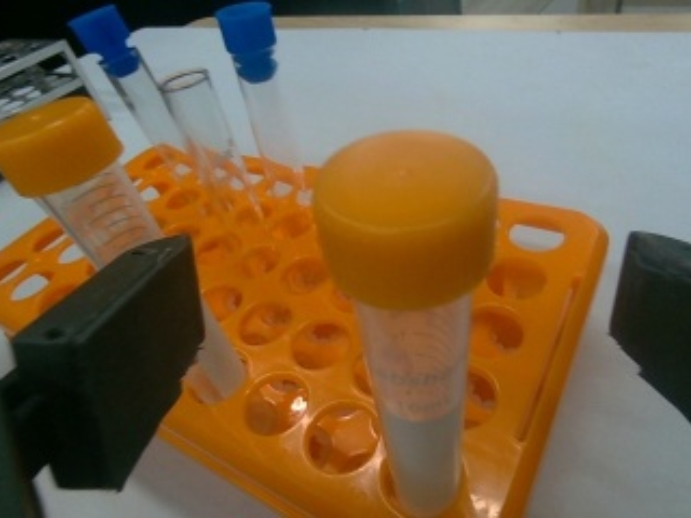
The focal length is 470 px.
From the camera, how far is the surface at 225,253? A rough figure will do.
Close to 19 centimetres.
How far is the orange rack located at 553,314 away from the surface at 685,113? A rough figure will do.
Around 22 centimetres.
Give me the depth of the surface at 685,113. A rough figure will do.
Looks like 27 centimetres.
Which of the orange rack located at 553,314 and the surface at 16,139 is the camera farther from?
That would be the orange rack located at 553,314.
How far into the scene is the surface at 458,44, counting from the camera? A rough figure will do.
It's about 42 centimetres away.
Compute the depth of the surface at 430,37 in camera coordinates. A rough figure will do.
About 44 centimetres.
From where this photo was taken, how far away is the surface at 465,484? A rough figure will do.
10 centimetres, roughly.
